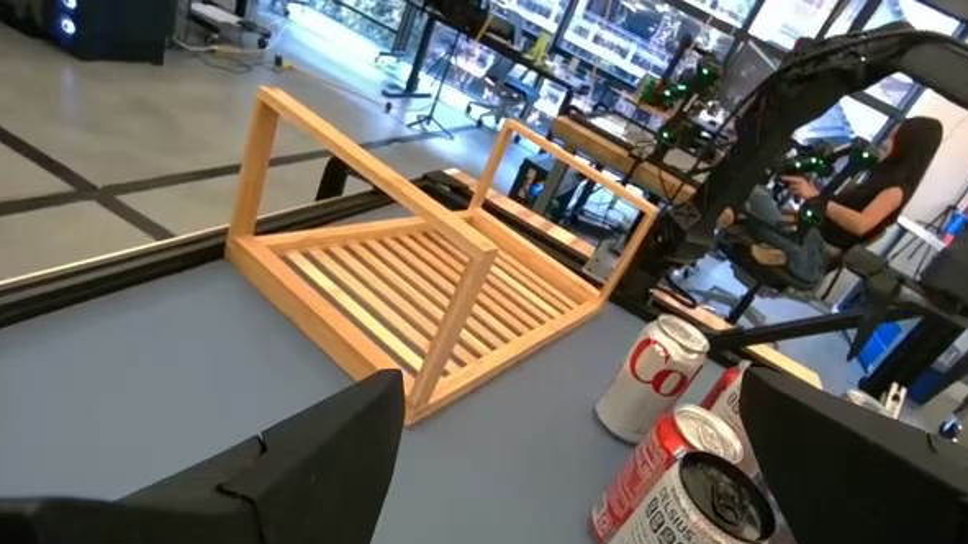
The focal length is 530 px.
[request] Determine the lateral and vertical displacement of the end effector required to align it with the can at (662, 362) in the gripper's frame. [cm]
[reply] It's 11.2 cm right and 15.8 cm down in the gripper's frame.
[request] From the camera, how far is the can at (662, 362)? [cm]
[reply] About 47.1 cm from the camera.
